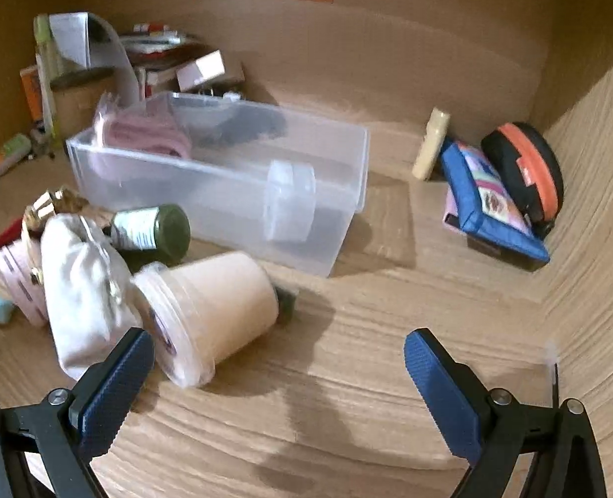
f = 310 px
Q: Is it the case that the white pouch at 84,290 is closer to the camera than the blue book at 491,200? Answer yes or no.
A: yes
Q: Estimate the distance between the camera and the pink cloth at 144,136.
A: 264mm
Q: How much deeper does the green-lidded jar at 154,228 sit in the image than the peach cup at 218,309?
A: 42mm
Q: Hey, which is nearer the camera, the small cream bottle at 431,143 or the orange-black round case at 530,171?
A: the orange-black round case
